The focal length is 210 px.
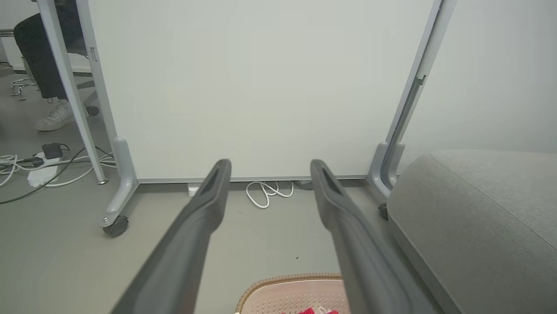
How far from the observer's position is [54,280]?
49.3 cm

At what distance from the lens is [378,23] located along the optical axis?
2.044 ft

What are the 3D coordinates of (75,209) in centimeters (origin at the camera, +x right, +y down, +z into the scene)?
(-70.0, 20.2, 69.4)

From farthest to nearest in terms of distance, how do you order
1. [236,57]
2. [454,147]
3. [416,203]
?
[454,147] > [236,57] > [416,203]

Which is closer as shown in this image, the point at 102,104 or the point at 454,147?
the point at 102,104

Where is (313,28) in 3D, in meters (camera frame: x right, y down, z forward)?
(0.100, -0.354, 0.604)

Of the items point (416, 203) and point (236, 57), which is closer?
point (416, 203)

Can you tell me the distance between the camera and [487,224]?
1.263 ft

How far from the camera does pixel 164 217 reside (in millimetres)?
708

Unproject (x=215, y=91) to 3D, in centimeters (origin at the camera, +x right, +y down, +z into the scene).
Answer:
(-19.3, -18.3, 64.7)

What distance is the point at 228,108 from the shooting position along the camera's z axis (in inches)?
26.75

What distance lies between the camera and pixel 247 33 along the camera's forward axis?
0.585 metres

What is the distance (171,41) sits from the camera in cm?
56.4

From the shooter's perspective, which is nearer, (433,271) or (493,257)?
(493,257)

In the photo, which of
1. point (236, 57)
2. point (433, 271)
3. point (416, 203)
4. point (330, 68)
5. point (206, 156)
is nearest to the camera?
point (433, 271)

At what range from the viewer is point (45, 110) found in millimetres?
1280

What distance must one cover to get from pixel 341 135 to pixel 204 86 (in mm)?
505

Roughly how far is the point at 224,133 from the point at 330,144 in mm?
393

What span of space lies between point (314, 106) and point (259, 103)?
7.34 inches

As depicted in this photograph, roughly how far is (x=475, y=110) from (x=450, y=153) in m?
0.456

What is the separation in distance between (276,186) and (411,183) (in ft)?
1.622

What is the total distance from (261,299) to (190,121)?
535mm

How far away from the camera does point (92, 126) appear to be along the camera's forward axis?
1282 mm
